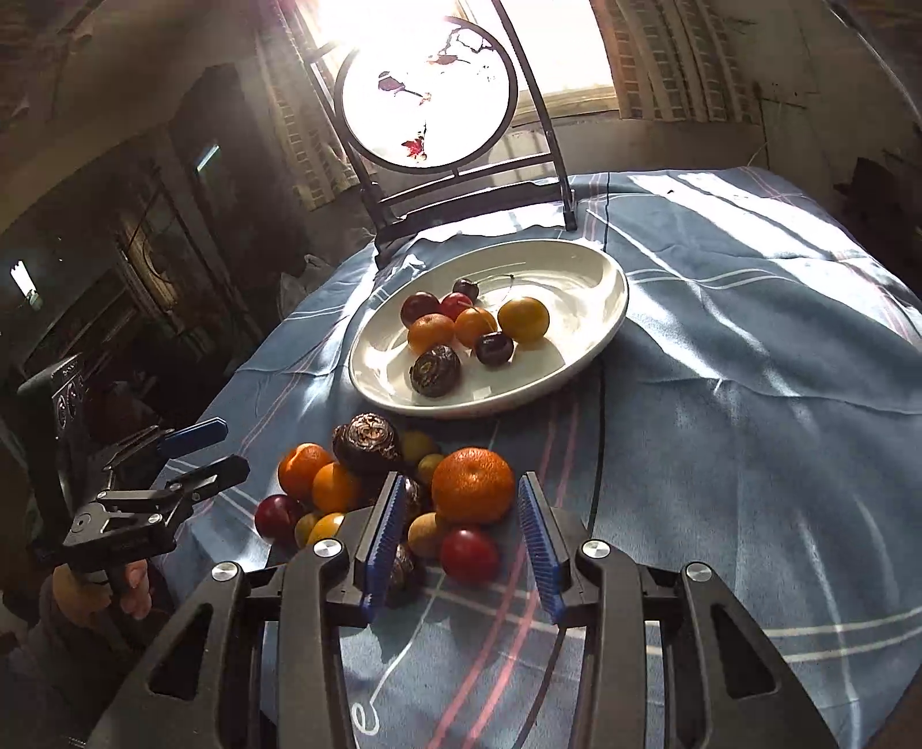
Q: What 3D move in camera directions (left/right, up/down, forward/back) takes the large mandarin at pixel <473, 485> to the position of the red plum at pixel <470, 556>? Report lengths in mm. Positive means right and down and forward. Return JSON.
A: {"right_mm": -2, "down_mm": 31, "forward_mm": -20}
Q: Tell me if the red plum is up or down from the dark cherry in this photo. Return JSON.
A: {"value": "down"}
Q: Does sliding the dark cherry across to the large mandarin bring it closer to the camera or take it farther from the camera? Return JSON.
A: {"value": "closer"}
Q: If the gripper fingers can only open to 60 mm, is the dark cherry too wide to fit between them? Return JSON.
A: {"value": false}
